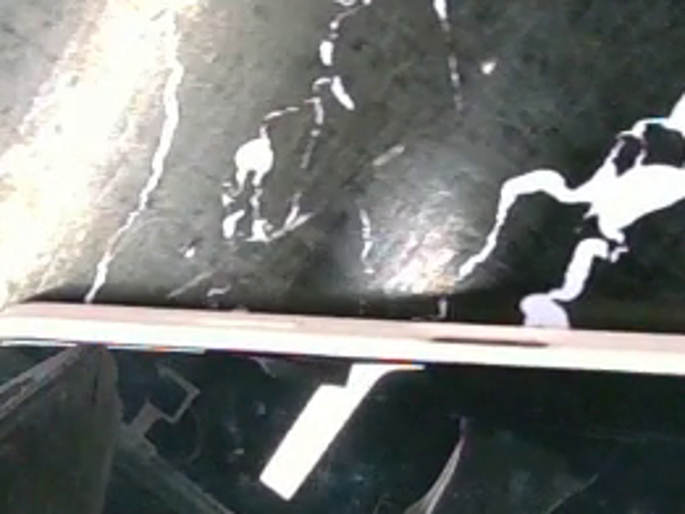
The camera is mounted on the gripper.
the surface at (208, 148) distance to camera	17.9 cm.
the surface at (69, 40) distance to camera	18.1 cm.
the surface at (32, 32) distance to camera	18.2 cm.
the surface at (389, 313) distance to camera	17.8 cm.
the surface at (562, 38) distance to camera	15.9 cm.
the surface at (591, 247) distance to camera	16.6 cm.
